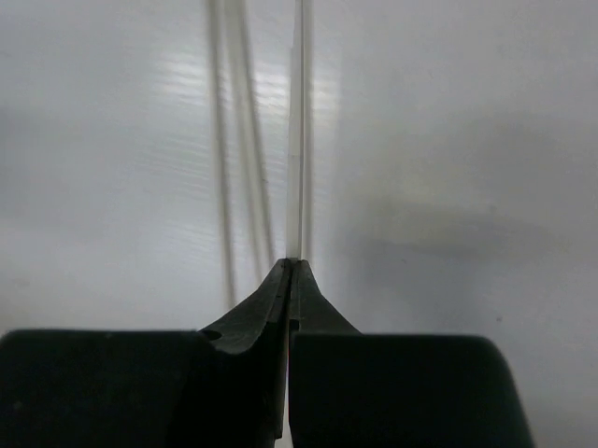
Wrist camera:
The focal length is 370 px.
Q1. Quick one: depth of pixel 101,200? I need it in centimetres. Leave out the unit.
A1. 22.8

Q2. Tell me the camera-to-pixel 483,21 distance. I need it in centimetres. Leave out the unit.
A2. 16.8

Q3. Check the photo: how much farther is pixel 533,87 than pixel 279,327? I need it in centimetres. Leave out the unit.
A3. 8.6

